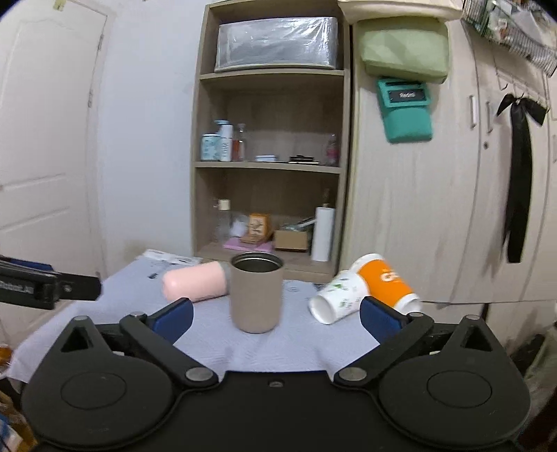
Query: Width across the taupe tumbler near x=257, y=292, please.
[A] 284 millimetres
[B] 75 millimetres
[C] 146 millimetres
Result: B
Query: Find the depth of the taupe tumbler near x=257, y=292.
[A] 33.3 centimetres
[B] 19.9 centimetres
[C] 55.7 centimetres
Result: A
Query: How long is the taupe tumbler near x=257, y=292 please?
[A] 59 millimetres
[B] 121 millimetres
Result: B
